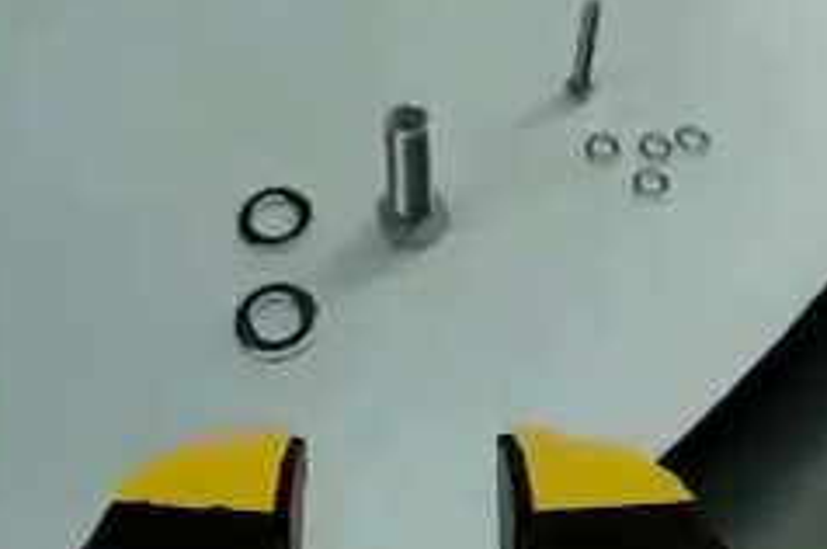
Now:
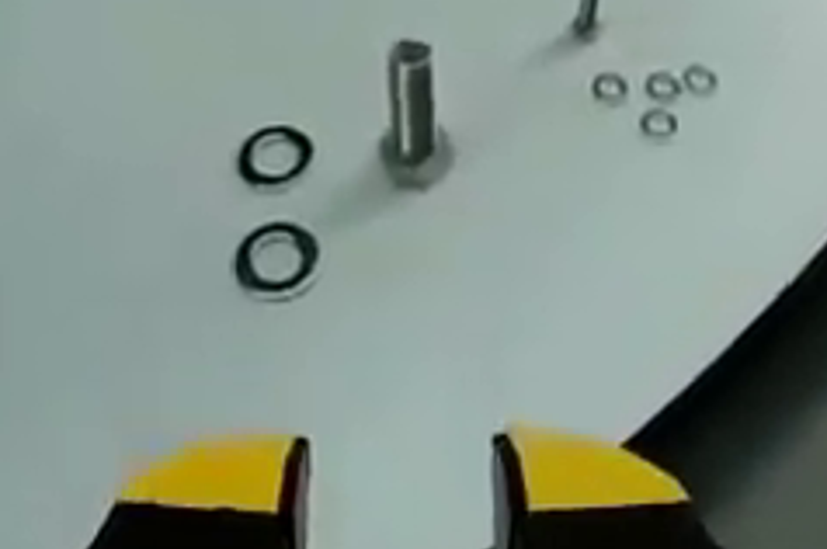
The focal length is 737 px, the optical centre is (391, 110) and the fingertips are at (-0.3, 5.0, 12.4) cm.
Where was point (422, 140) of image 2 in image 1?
[418, 203]
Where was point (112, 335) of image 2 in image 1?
[115, 389]
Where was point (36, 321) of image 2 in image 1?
[39, 373]
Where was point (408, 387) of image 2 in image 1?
[407, 441]
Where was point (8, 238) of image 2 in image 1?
[12, 291]
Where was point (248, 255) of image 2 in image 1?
[247, 315]
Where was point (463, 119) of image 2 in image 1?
[460, 182]
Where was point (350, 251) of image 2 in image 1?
[349, 312]
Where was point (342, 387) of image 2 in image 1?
[342, 440]
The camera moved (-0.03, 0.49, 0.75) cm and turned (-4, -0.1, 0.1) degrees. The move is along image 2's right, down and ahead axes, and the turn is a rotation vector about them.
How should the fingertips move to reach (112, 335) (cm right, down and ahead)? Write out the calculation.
In image 1: (115, 389)
Lens distortion: too large to triangulate
Estimated depth: about 28.0 cm
Right of the camera: about -11.6 cm
Down from the camera: about 9.3 cm
From the fingertips = (right, down, depth) - fingertips = (-11.6, 9.3, 28.0) - (-0.3, 5.0, 12.4) = (-11.3, 4.3, 15.6) cm
Would the fingertips close on that exact spot? no
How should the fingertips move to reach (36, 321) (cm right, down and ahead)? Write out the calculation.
In image 1: (39, 373)
Lens distortion: too large to triangulate
Estimated depth: about 28.5 cm
Right of the camera: about -15.5 cm
Down from the camera: about 9.2 cm
From the fingertips = (right, down, depth) - fingertips = (-15.5, 9.2, 28.5) - (-0.3, 5.0, 12.4) = (-15.2, 4.2, 16.1) cm
Would the fingertips close on that exact spot? no
